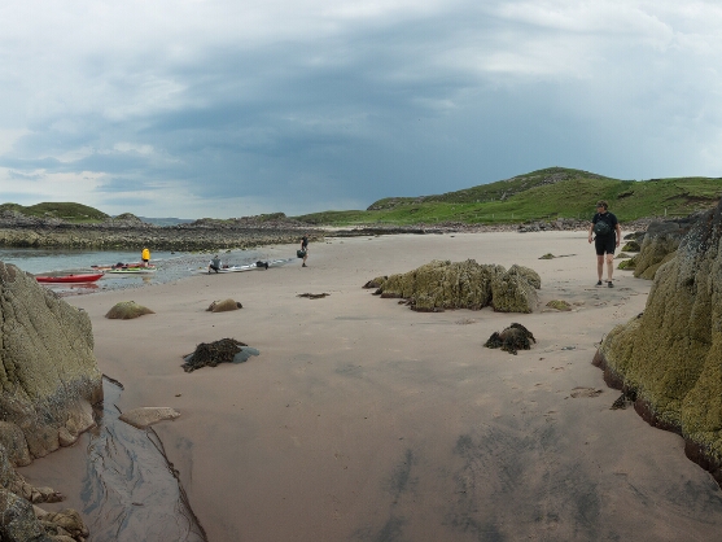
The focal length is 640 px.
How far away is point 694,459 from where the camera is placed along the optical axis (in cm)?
466

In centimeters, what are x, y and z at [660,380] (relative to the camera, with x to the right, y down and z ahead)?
(243, 89, 535)

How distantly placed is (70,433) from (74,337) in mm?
1284

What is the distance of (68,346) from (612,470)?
5.25m

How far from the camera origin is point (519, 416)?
5.89 meters

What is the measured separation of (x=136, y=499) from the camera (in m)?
5.03

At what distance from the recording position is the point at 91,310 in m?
14.5

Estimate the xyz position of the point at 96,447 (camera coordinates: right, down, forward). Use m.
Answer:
(-2.47, 1.65, 5.78)

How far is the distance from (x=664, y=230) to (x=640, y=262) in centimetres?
97

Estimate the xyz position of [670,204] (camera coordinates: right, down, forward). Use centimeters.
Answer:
(2976, -644, 6352)

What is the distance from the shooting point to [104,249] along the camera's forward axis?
52684 millimetres

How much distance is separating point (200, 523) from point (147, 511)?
19.7 inches

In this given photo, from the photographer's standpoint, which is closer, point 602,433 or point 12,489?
point 12,489

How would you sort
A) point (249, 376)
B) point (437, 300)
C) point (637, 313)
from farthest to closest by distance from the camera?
point (437, 300) → point (637, 313) → point (249, 376)

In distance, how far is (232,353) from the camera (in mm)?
8419

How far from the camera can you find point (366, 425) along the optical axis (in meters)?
6.05

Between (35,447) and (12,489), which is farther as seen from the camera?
(35,447)

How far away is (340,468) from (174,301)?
477 inches

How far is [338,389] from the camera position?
7.03m

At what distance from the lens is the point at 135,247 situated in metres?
53.5

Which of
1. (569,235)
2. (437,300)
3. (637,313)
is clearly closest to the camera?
(637,313)

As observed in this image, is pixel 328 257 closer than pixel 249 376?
No

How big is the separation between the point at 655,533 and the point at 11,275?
19.5 ft
